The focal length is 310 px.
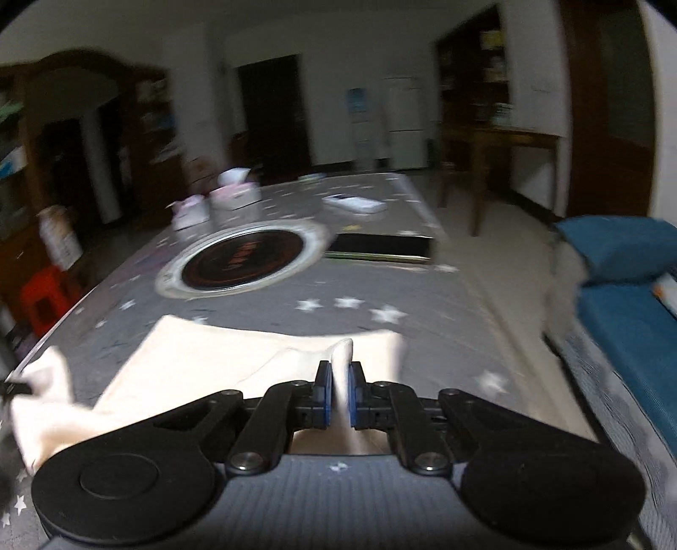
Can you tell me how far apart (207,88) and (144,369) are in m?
4.349

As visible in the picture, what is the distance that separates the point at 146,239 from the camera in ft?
10.371

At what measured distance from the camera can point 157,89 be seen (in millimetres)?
2936

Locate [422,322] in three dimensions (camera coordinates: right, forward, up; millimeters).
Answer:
(88, 316, -31)

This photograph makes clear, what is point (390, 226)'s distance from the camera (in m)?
0.561

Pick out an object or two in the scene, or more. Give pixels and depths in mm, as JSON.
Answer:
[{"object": "round cooktop", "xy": [241, 262], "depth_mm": 518}, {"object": "phone", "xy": [381, 248], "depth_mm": 460}]

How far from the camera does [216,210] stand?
85.6cm

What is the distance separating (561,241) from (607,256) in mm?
209

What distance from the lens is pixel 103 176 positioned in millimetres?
3475

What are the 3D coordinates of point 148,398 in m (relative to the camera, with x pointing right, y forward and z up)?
(-0.182, 0.250, -0.102)

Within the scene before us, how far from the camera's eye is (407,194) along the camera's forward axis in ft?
2.424

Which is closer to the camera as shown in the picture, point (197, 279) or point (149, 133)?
point (197, 279)

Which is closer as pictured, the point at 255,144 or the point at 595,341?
the point at 595,341

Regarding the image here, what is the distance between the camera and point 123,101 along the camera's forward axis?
102.22 inches

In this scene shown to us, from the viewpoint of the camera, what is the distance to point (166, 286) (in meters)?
0.472

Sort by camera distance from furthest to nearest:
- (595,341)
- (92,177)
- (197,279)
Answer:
1. (92,177)
2. (595,341)
3. (197,279)

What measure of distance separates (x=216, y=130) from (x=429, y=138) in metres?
3.019

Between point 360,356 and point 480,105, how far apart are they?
3848mm
